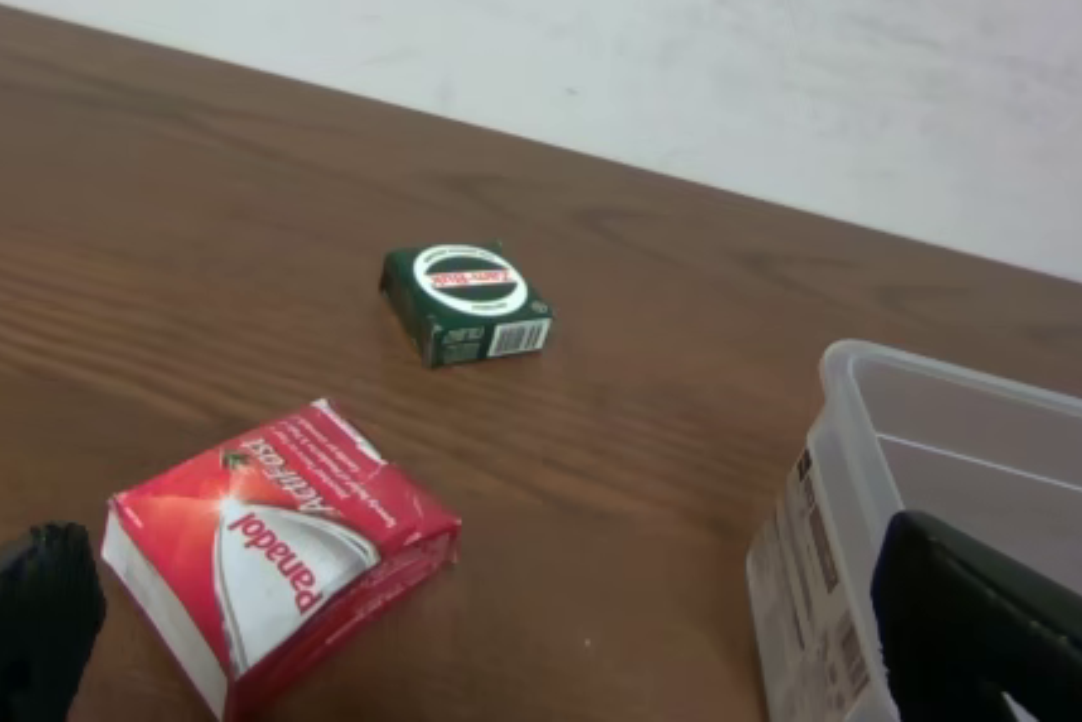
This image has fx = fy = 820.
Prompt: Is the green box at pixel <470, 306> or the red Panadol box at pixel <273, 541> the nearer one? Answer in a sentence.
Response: Between the green box at pixel <470, 306> and the red Panadol box at pixel <273, 541>, the one closer to the camera is the red Panadol box.

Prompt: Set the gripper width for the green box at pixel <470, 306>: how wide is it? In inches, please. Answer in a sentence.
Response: The estimated width of the green box at pixel <470, 306> is 2.7 in.

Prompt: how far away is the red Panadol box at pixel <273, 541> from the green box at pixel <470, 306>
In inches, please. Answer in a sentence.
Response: The Euclidean distance from the green box at pixel <470, 306> to the red Panadol box at pixel <273, 541> measures 6.3 in.

